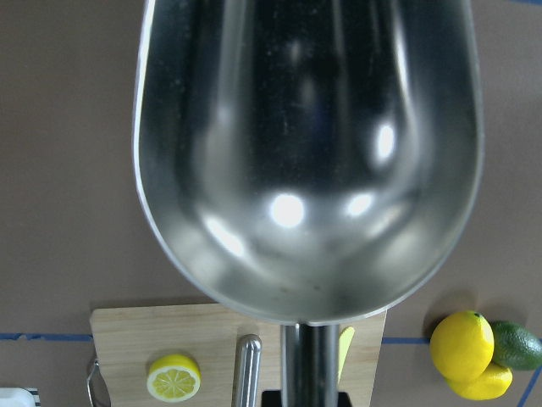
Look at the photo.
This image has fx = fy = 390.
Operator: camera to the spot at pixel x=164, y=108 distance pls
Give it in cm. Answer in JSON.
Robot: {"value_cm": 14.6}
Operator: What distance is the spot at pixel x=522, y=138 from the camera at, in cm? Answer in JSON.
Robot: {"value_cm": 39.5}
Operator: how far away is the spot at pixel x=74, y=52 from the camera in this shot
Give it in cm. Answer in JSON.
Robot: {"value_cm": 31.8}
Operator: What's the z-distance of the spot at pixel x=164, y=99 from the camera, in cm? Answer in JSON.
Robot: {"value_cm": 14.6}
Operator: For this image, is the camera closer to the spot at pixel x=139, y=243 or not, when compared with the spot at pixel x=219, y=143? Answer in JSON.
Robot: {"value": false}
